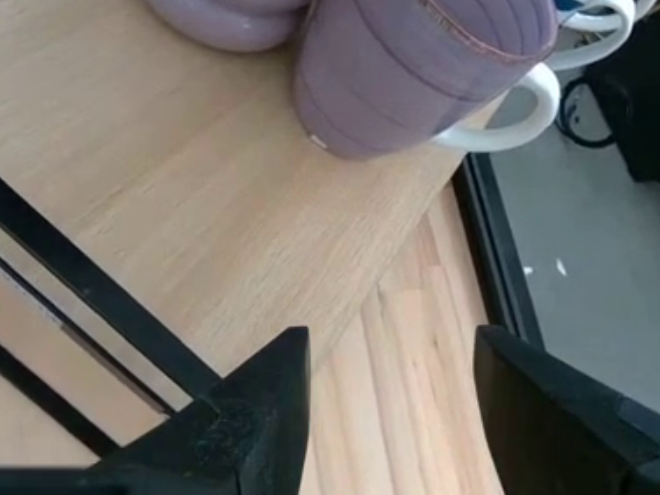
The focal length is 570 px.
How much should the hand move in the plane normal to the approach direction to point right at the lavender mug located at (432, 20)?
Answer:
Right 0.7 in, up 2.4 in
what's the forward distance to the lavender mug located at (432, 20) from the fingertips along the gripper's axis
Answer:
4.5 in
